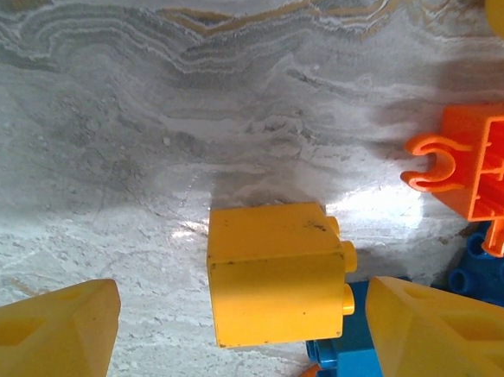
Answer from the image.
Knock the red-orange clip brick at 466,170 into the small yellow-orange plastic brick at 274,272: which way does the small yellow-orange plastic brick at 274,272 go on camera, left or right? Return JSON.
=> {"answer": "left"}
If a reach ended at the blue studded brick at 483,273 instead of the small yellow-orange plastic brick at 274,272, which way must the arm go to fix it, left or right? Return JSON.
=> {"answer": "left"}
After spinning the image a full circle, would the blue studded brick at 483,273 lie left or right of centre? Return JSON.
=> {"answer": "right"}
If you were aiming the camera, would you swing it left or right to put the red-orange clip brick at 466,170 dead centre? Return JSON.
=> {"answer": "right"}
